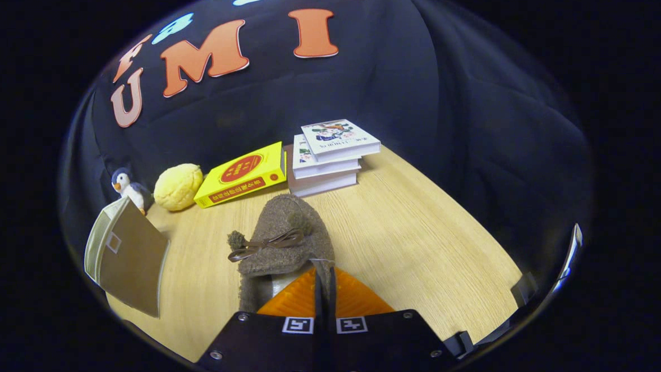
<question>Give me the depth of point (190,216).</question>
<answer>393 mm</answer>
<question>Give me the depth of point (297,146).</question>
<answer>523 mm</answer>
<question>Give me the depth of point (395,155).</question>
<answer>587 mm</answer>
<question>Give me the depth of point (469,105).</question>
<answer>520 mm</answer>
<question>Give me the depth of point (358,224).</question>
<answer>334 mm</answer>
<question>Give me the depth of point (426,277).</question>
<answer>213 mm</answer>
